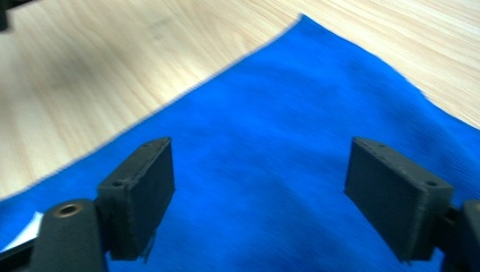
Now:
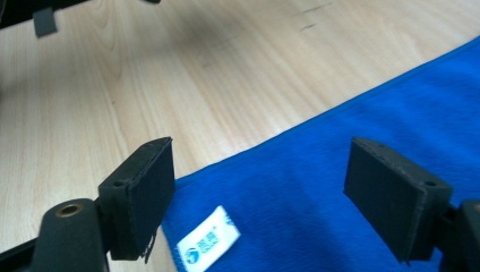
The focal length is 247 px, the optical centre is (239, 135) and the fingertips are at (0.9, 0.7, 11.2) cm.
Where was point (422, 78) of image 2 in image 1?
[247, 70]
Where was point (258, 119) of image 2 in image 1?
[98, 127]
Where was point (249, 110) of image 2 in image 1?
[91, 120]
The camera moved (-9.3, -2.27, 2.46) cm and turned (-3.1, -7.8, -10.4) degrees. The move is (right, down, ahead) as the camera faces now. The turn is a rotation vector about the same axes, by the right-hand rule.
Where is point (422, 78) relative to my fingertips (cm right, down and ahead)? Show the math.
In image 1: (247, 70)
Lens distortion: small
Corrected for the turn = (247, 70) rotated by (3.1, 7.8, 10.4) degrees = (295, 60)
Parallax in x = 295 − 422 = -127 px
Pixels from centre = 295 − 239 = 56 px
Depth = (focal length × move right − pixels from centre × move ahead) / parallax = (247 × (-9.3) − 56 × 2.46) / (-127) = (-2297.1 − 137.76) / (-127) = -2434.86 / (-127) = 19.2 cm
Right of the camera ≈ 14.4 cm
Down from the camera ≈ -4.5 cm
From the fingertips = (right, down, depth) − fingertips = (14.4, -4.5, 19.2) − (0.9, 0.7, 11.2) = (13.5, -5.2, 8.0) cm
Between the fingers? no
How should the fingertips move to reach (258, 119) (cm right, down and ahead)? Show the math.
In image 1: (98, 127)
Lens distortion: small
Corrected for the turn = (98, 127) rotated by (3.1, 7.8, 10.4) degrees = (143, 94)
Parallax in x = 143 − 258 = -115 px
Pixels from centre = 143 − 239 = -96 px
Depth = (focal length × move right − pixels from centre × move ahead) / parallax = (247 × (-9.3) − (-96) × 2.46) / (-115) = (-2297.1 − (-236.16)) / (-115) = -2060.94 / (-115) = 17.9 cm
Right of the camera = (x − centre x) × depth / focal length = (258 − 239) × 17.9 / 247 = 1.4 cm
Down from the camera = (y − centre y) × depth / focal length = (119 − 135) × 17.9 / 247 = -1.2 cm
From the fingertips = (right, down, depth) − fingertips = (1.4, -1.2, 17.9) − (0.9, 0.7, 11.2) = (0.5, -1.9, 6.7) cm
Between the fingers? no
